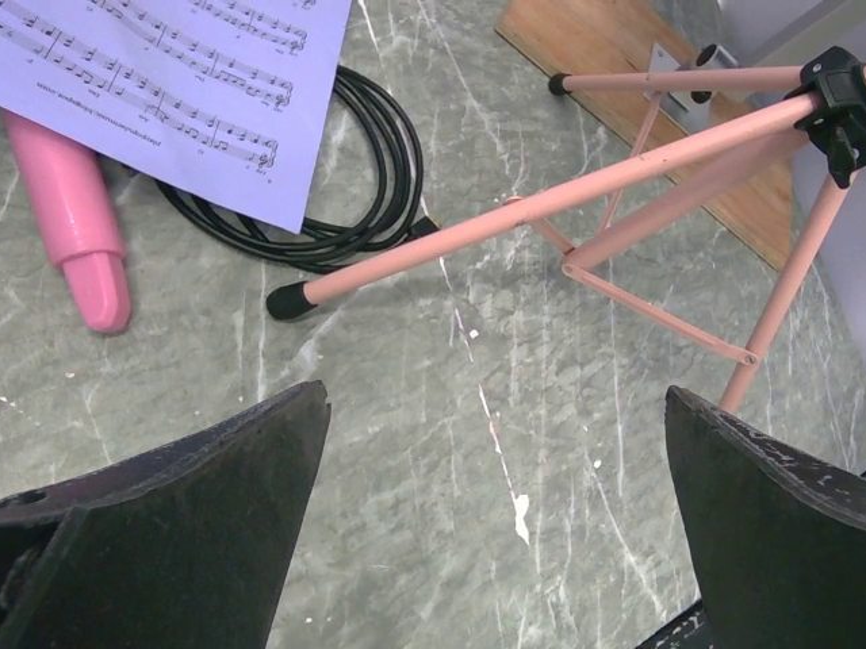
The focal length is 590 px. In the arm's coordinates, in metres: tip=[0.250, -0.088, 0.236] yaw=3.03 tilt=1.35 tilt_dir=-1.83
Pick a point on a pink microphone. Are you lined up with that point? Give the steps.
Pink microphone: pixel (61, 176)
Where the gripper would land if lowered vertically: (278, 496)
Error right in the image ≈ -0.134 m
Error up in the image ≈ 0.134 m
Image right, in the arm's axes = (cos(yaw), sin(yaw)) = (cos(3.03), sin(3.03)) = (-0.994, 0.111)
Image up, in the arm's axes = (-sin(yaw), cos(yaw)) = (-0.111, -0.994)
Move = error right · image right + error up · image up = -0.134 · (-0.994, 0.111) + 0.134 · (-0.111, -0.994) = (0.118, -0.148) m
New position = tip + move = (0.250, -0.088) + (0.118, -0.148) = (0.368, -0.236) m
Length of the move = √(0.118² + (-0.148)²) = 0.189 m
Lined up (within 0.02 m)? 0.189 ≥ 0.02, so no
